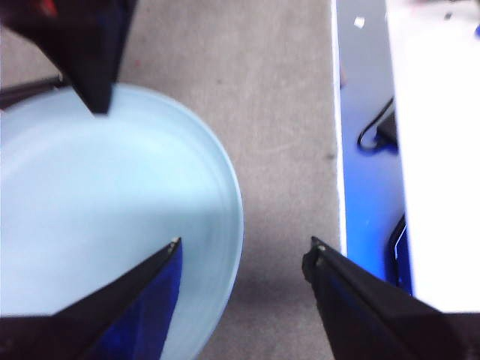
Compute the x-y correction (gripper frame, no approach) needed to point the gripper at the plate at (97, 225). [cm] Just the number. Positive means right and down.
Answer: -9.3, 3.0
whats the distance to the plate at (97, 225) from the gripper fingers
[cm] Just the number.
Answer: 12.3
